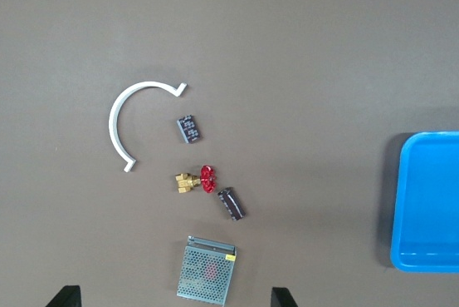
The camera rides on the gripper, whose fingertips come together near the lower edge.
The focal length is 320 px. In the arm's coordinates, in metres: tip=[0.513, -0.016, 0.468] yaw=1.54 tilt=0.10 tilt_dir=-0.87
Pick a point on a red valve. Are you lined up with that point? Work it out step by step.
Red valve: pixel (207, 171)
Going straight down, the gripper lands at: (208, 180)
Offset right in the picture ~ -0.003 m
Offset up in the picture ~ 0.015 m
Picture right, in the arm's axes = (cos(yaw), sin(yaw)) = (cos(1.54), sin(1.54)) = (0.031, 1.000)
Picture up, in the arm's axes = (-sin(yaw), cos(yaw)) = (-1.000, 0.031)
Move = offset right * picture right + offset up * picture up = -0.003 * (0.031, 1.000) + 0.015 * (-1.000, 0.031) = (-0.015, -0.003) m
Goal = tip + move = (0.513, -0.016) + (-0.015, -0.003) = (0.498, -0.019) m
Length of the move = sqrt((-0.015)**2 + (-0.003)**2) = 0.015 m
Lined up (within 0.02 m)? 0.015 < 0.02, so yes
